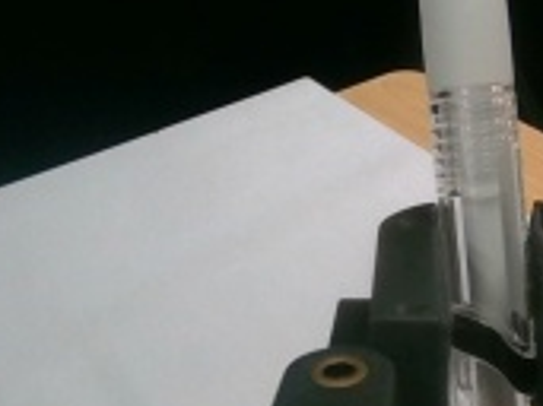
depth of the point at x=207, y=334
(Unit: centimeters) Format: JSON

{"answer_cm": 33.7}

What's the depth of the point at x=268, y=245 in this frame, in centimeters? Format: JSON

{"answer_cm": 38.2}

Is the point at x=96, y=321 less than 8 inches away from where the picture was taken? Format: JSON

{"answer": false}

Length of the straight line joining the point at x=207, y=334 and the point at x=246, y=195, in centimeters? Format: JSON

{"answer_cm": 11.3}

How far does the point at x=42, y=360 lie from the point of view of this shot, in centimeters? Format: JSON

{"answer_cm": 34.3}

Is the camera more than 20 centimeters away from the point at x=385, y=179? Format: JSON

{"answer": true}

